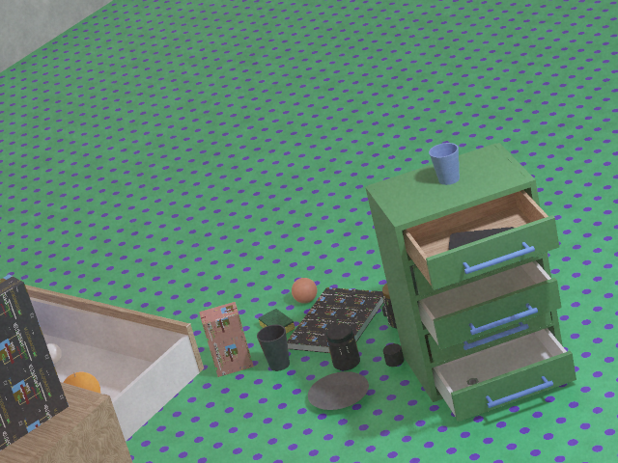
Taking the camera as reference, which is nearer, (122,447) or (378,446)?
(122,447)

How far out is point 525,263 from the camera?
3515 millimetres

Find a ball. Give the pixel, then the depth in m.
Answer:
[304, 290], 4.053 m

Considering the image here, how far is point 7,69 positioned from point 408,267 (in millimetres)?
2962

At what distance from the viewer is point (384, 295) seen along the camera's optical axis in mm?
3865

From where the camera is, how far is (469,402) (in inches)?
137.44

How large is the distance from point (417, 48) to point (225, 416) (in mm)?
1992

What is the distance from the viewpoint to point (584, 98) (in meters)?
4.75

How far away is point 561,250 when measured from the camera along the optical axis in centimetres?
405.1

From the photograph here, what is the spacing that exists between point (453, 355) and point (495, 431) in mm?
201

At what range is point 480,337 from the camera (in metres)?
3.55

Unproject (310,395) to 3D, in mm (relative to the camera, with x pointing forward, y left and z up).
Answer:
(3709, -3, -388)

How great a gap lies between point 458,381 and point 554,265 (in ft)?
1.73

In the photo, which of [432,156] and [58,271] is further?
[58,271]

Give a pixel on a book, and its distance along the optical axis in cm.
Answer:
(334, 313), 398.5 cm

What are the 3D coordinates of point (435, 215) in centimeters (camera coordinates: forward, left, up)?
(339.5, -27.2, 3.4)

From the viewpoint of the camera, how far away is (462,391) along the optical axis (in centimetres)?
347.4

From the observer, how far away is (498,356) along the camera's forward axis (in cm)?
368.3

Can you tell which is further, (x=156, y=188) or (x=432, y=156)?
(x=156, y=188)
